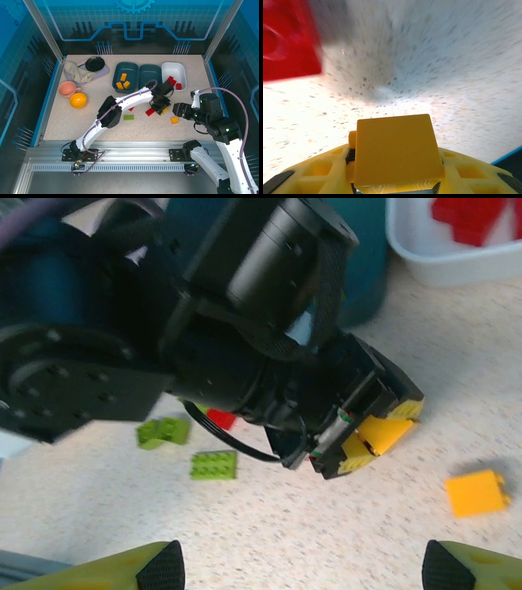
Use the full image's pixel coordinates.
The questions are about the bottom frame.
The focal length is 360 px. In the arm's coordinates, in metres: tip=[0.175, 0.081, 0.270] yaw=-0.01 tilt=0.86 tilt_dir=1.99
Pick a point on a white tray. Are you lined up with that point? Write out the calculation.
White tray: at (463, 267)
Going straight down, the gripper lands at: (435, 541)
Offset right in the picture ≈ 0.057 m
Offset up in the picture ≈ 0.228 m
Picture right, in the arm's axes = (cos(yaw), sin(yaw)) = (cos(-0.01), sin(-0.01)) = (1.000, -0.010)
Picture up, in the arm's axes = (-sin(yaw), cos(yaw)) = (0.010, 1.000)
Move = offset right × picture right + offset up × picture up = 0.057 × (1.000, -0.010) + 0.228 × (0.010, 1.000) = (0.059, 0.227) m
New position = tip + move = (0.175, 0.081) + (0.059, 0.227) = (0.234, 0.308) m
Distance to move = √(0.059² + 0.227²) = 0.235 m
Lined up (within 0.02 m)? 0.235 ≥ 0.02, so no
